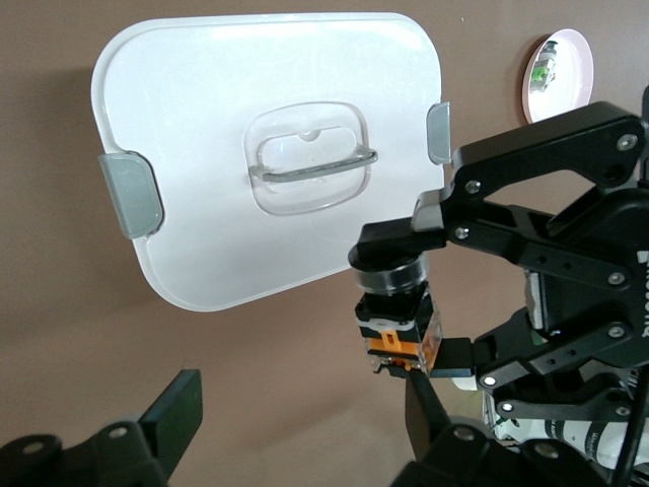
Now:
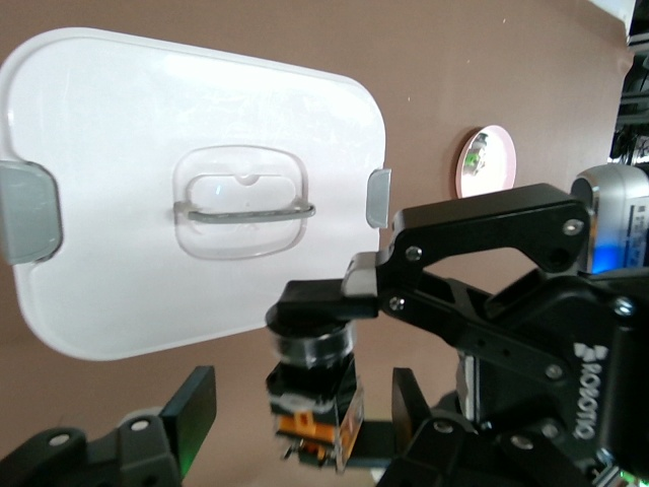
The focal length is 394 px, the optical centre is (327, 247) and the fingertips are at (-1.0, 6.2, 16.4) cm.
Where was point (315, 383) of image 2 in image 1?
[396, 308]
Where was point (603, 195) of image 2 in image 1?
out of view
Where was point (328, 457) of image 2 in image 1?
[414, 368]
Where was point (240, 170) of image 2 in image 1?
[302, 128]
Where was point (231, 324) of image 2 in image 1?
[312, 271]
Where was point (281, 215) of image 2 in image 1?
[345, 165]
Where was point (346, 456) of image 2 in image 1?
[429, 366]
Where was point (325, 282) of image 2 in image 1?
[395, 221]
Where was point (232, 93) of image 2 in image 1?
[285, 54]
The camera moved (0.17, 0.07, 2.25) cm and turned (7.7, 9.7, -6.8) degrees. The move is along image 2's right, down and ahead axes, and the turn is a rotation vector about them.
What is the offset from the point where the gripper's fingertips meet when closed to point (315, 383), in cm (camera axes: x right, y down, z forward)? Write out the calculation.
In image 1: (396, 308)
Lens distortion: small
Corrected for the turn = (396, 308) rotated by (-7.7, -9.7, 6.8) degrees = (319, 366)
Parallax in y = 366 - 383 = -17 px
Pixels from centre = 366 - 247 = 119 px
Depth = (focal length * move down - pixels from centre * move ahead) / parallax = (394 * 0.07 - 119 * 2.25) / (-17) = (27.58 - 267.75) / (-17) = -240.17 / (-17) = 14.1 cm
Right of the camera = (x - centre x) * depth / focal length = (315 - 327) * 14.1 / 394 = -0.4 cm
Down from the camera = (y - centre y) * depth / focal length = (383 - 247) * 14.1 / 394 = 4.9 cm
Offset = (right, down, depth) - fingertips = (-0.4, 4.9, 14.1) - (-1.0, 6.2, 16.4) = (0.6, -1.3, -2.3) cm
If I closed now, would that point be between the fingertips? maybe
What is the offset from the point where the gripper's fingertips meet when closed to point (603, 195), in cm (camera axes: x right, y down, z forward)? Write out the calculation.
In image 1: out of view, so can't triangulate
Depth: about 16.4 cm
Right of the camera = (x - centre x) * depth / focal length = (603 - 327) * 16.4 / 394 = 11.5 cm
Down from the camera = (y - centre y) * depth / focal length = (195 - 247) * 16.4 / 394 = -2.2 cm
Offset = (right, down, depth) - fingertips = (11.5, -2.2, 16.4) - (-1.0, 6.2, 16.4) = (12.5, -8.4, 0.0) cm
If I closed now, would that point be between the fingertips? no
